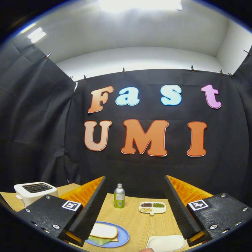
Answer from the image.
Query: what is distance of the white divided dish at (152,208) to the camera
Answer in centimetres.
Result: 49.6 cm.
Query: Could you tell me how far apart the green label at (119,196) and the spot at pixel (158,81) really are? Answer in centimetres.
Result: 113.1 cm.
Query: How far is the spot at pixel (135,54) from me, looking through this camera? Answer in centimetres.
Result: 171.7 cm.
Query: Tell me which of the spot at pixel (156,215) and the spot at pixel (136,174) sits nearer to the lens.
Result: The spot at pixel (156,215).
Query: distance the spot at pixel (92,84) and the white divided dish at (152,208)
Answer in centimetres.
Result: 150.6 cm.
